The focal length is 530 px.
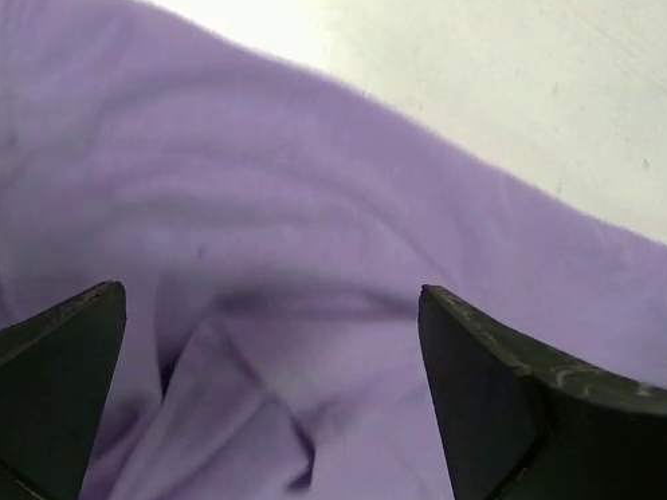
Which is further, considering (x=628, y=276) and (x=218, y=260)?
(x=628, y=276)

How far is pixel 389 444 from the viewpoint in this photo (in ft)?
0.94

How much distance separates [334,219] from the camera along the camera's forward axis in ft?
0.78

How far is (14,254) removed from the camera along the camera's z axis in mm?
181

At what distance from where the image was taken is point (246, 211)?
0.22 metres

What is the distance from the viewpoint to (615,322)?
349 millimetres

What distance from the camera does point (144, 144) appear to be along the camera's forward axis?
0.19 metres

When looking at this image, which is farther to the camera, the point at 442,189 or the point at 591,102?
the point at 591,102

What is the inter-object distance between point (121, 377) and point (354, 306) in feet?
0.36

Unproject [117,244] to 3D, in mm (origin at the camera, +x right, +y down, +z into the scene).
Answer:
(-84, -2, 197)

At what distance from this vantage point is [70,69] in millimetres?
176

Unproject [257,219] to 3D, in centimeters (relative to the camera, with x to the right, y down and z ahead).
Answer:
(-3.3, -1.3, 22.1)

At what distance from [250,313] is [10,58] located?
134 mm

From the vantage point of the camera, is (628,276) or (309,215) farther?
(628,276)

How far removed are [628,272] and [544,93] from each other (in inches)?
5.42

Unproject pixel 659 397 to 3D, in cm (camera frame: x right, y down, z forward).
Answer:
(4.5, 2.0, 7.6)

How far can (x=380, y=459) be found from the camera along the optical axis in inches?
11.20

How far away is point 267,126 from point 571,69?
0.17 m

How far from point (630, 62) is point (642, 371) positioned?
205mm

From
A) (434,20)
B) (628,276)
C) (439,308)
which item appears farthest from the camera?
(628,276)

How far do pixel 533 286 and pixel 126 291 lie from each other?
220 mm

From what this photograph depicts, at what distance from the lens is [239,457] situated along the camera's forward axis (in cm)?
24.4

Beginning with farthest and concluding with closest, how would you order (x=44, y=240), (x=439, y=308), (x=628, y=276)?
(x=628, y=276), (x=44, y=240), (x=439, y=308)
